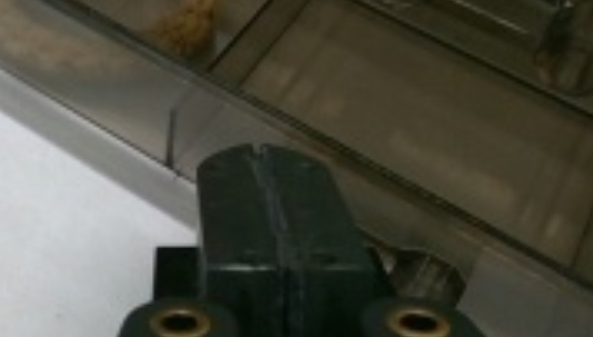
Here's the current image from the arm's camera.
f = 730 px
(1) depth of the point at (8, 288)
Give it in inches.
Solution: 4.7 inches
(2) Work out how far the point at (298, 188) is from the camera's viewpoint. Give it in inches.
Solution: 3.6 inches
(3) Please tell me the depth of the point at (244, 205) as seen from the camera. Give it in inches.
Solution: 3.4 inches
(4) Tell me which of the point at (541, 88) and the point at (231, 321) is more distant from the lens.
Solution: the point at (541, 88)
(5) What distance is the point at (168, 161) from the camera at in inches?
Solution: 5.4 inches
(6) How far does the point at (298, 178) sit from the point at (244, 205) in inches?
Solution: 0.4 inches
(7) Judge whether the point at (298, 178) lies more than 7 inches away from the camera.
Solution: no
